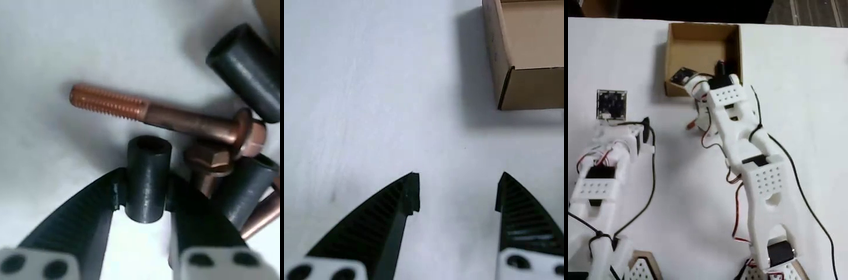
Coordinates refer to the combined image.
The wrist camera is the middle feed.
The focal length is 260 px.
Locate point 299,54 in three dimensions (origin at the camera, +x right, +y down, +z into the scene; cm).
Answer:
(-13.0, -9.0, 28.1)

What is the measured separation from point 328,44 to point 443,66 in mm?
128

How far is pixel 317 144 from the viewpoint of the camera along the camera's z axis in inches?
8.74

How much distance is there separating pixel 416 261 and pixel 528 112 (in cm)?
14.6

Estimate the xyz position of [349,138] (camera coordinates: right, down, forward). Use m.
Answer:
(-0.063, -0.001, 0.223)

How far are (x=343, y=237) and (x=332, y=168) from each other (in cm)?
12.9

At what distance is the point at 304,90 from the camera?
25.4 cm

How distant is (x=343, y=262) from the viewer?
7.5 cm

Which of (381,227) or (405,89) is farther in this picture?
(405,89)

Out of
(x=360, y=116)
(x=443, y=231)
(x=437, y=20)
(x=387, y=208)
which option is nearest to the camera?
(x=387, y=208)

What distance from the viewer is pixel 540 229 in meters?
0.089

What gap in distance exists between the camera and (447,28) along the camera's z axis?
0.935 ft

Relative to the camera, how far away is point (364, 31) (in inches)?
11.54

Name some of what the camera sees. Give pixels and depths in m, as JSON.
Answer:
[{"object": "box", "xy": [548, 87], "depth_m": 0.196}]

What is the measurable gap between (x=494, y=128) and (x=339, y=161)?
12.9 centimetres

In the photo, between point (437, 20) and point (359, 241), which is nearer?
point (359, 241)

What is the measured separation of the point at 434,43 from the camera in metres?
0.275

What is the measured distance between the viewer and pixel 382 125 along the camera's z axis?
0.227 m
